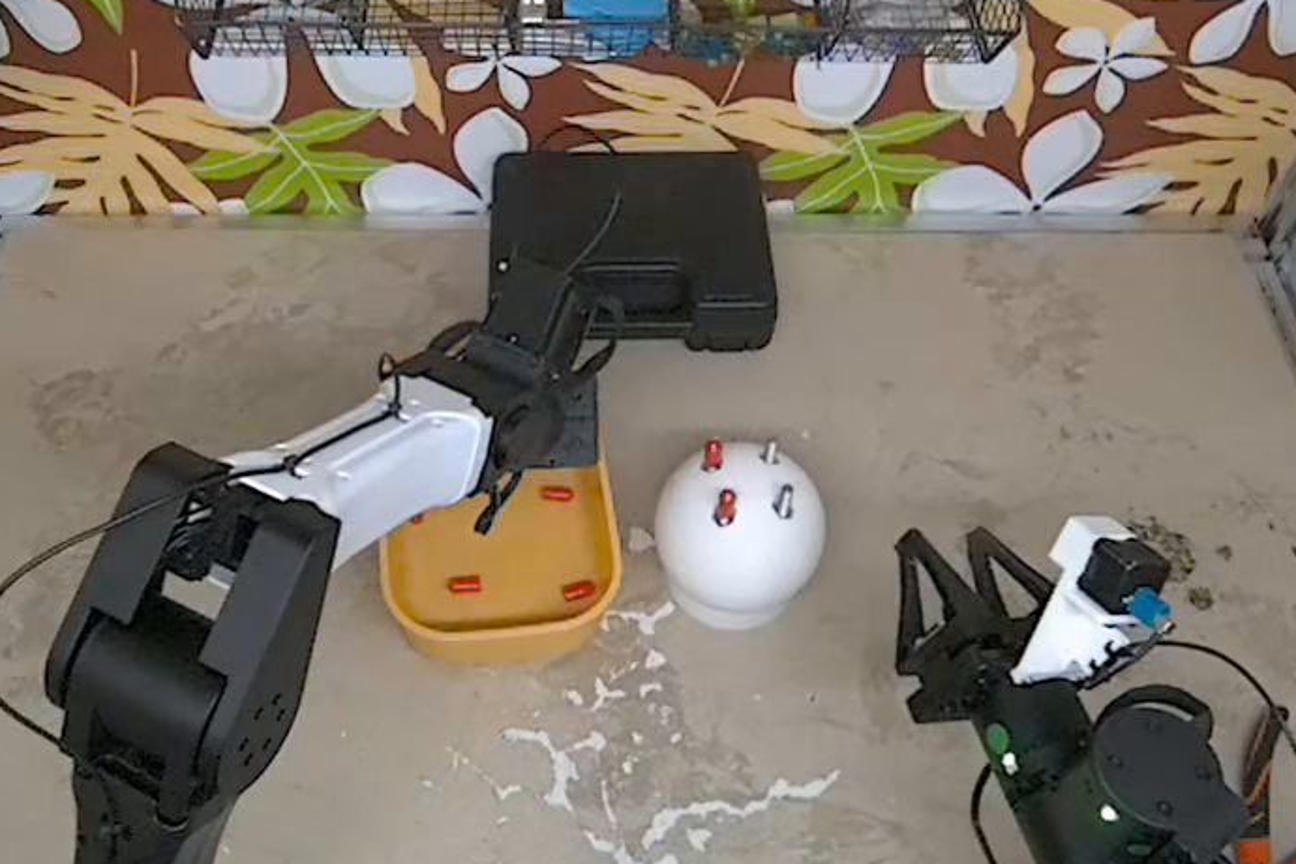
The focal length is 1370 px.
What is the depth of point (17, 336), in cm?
115.6
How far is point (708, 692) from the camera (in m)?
0.951
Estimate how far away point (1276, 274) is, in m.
1.243
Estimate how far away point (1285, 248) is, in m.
1.261
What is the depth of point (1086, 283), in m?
1.208
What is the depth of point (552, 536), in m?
1.022
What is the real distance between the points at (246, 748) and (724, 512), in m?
0.418
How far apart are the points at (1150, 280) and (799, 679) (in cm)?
53.3
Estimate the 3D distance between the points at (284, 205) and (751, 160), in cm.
42.6
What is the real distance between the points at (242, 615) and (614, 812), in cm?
41.8
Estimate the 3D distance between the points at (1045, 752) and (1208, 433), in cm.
49.9
